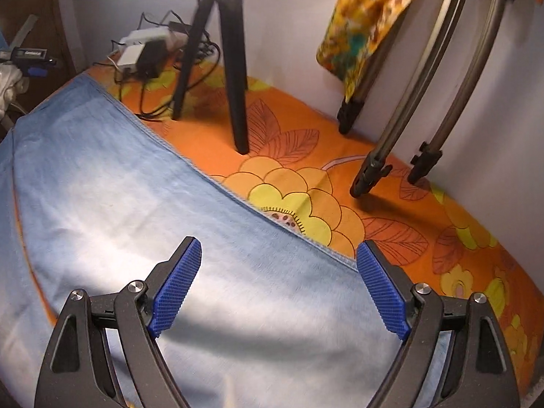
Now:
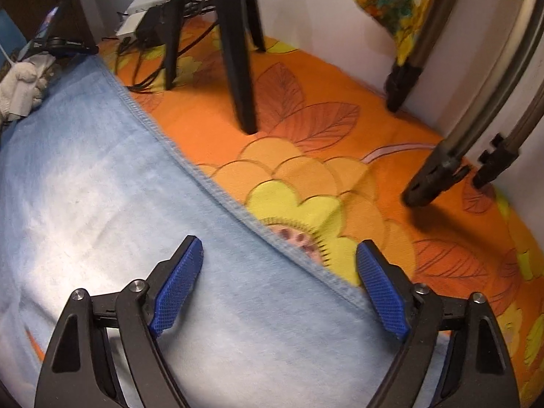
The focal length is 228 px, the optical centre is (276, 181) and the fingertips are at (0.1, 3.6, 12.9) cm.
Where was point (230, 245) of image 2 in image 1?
[242, 224]
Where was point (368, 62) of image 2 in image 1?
[325, 98]
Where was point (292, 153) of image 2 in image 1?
[274, 166]
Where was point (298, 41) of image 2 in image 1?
[272, 80]
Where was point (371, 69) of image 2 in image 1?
[328, 104]
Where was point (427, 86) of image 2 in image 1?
[368, 115]
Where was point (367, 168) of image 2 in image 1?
[325, 173]
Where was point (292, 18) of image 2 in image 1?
[268, 61]
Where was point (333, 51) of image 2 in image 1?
[299, 90]
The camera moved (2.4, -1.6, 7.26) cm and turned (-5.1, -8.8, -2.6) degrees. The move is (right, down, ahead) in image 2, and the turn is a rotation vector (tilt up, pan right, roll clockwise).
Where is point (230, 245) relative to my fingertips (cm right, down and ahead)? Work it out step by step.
Match in image 1: (242, 224)
Lens distortion: small
Without the rotation = (242, 224) rotated by (5.1, 8.8, 2.6) degrees = (276, 202)
Disparity in x = 276 − 230 = 46 px
Pixels from centre = 276 − 276 = 0 px
Depth = (focal length × move right − pixels from centre × move ahead) ÷ disparity = (228 × 2.4 − 0 × 7.26) ÷ 46 = (547.2 − 0) ÷ 46 = 547.2 ÷ 46 = 11.9 cm
Right of the camera ≈ -2.5 cm
Down from the camera ≈ 3.5 cm
Offset = (right, down, depth) − fingertips = (-2.5, 3.5, 11.9) − (0.1, 3.6, 12.9) = (-2.6, -0.1, -1.0) cm
Is that point where the fingertips would close? maybe
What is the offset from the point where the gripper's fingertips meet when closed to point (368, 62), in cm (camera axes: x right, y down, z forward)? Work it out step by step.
Match in image 1: (325, 98)
Lens distortion: too large to triangulate
Depth by eye ≈ 17.0 cm
Right of the camera ≈ 8.2 cm
Down from the camera ≈ -10.6 cm
Offset = (right, down, depth) − fingertips = (8.2, -10.6, 17.0) − (0.1, 3.6, 12.9) = (8.1, -14.2, 4.1) cm
Is that point where the fingertips would close? no
